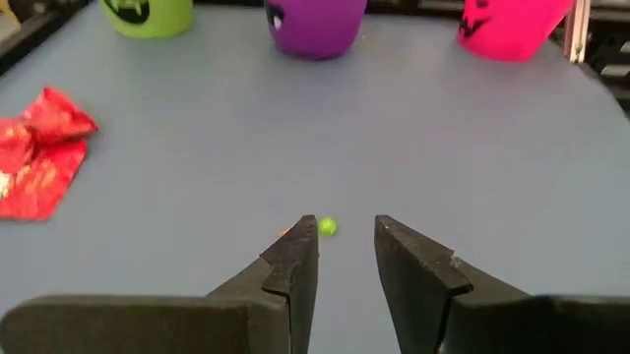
Is the red wrapper @ (42, 142) on the left or right of the gripper as seen in the photo?
Answer: Left.
What's the remaining forward stroke to the red wrapper @ (42, 142)? [inches] Roughly is fine.
Answer: 7 inches.
